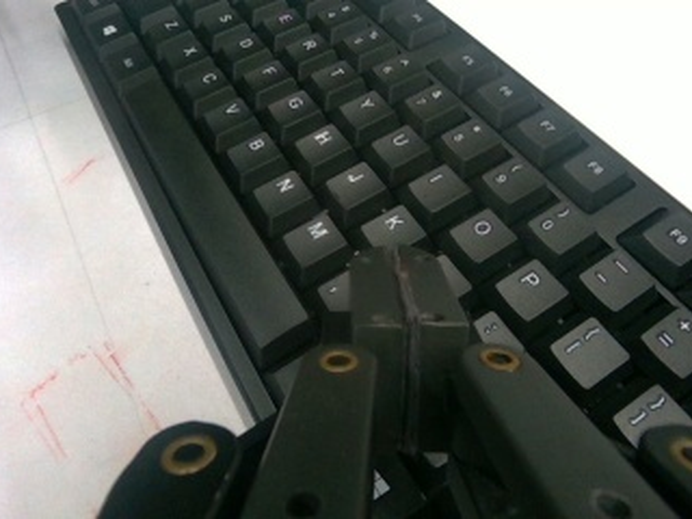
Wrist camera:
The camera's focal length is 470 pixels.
**Tell me the distance from the viewpoint to the spot at pixel (83, 331). Answer in a sentence.**
Its depth is about 5.4 inches.

**Please estimate how far the spot at pixel (321, 223) lies from the spot at pixel (113, 27). Answer in a sentence.**
My estimate is 5.0 inches.

**What's the distance to the spot at pixel (587, 187) from the camera position? Answer in a sentence.**
The camera is 5.1 inches from the spot at pixel (587, 187).

